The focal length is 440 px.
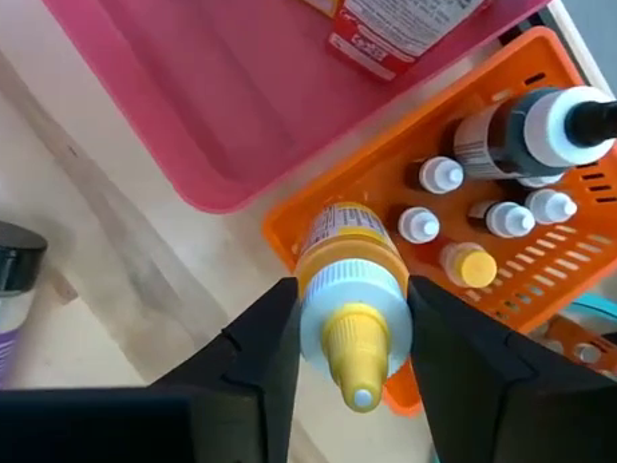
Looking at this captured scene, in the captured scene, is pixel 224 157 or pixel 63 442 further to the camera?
pixel 224 157

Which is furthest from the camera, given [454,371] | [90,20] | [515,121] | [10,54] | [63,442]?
[10,54]

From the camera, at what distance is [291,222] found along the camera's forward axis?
20.2cm

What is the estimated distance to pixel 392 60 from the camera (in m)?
0.19

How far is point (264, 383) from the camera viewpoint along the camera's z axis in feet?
0.20

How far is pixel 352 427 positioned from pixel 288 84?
7.86 inches

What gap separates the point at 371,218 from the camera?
14.5cm

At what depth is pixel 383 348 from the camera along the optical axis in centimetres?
8.8

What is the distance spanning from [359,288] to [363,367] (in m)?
0.02

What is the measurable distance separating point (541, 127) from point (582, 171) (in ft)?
0.27

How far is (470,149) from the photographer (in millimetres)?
198

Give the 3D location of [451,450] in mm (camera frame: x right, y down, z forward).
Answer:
(26, 39, 77)

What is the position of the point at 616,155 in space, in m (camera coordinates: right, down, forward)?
(0.139, -0.034, 0.191)

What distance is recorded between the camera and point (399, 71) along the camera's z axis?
0.20 metres

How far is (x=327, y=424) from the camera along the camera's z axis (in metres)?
0.26

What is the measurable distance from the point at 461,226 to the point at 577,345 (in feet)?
0.27

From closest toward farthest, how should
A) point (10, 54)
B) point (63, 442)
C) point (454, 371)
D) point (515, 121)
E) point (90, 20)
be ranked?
point (63, 442) < point (454, 371) < point (515, 121) < point (90, 20) < point (10, 54)

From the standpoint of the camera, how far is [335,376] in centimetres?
8.7

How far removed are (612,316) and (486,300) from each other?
0.286 ft

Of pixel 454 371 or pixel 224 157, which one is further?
pixel 224 157

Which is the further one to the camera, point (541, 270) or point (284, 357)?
point (541, 270)

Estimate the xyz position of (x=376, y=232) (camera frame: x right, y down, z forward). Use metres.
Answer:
(0.020, 0.000, 0.129)

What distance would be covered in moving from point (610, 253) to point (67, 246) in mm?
275
